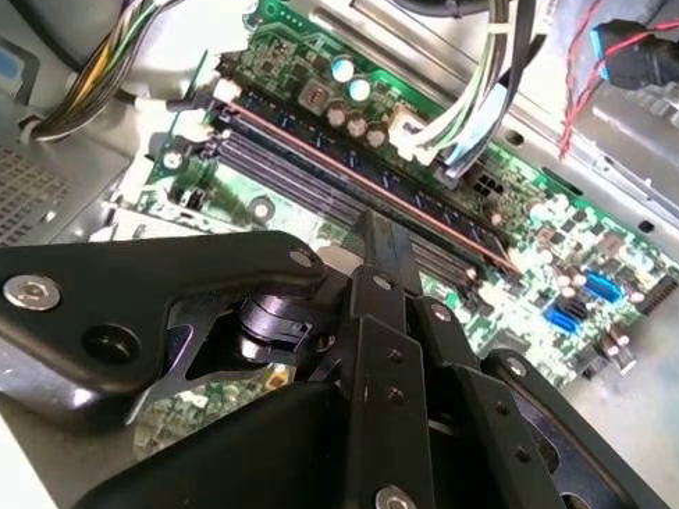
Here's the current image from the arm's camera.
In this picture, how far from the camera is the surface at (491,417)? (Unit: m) Estimated at 0.085 m.
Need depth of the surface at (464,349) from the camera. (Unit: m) I'd estimate 0.114 m.
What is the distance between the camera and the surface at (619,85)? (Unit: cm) The surface at (619,85) sits about 20.2 cm away.
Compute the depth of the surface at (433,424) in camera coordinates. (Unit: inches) Its depth is about 3.6 in.
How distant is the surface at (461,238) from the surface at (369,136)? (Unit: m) approx 0.056 m
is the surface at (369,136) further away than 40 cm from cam No.
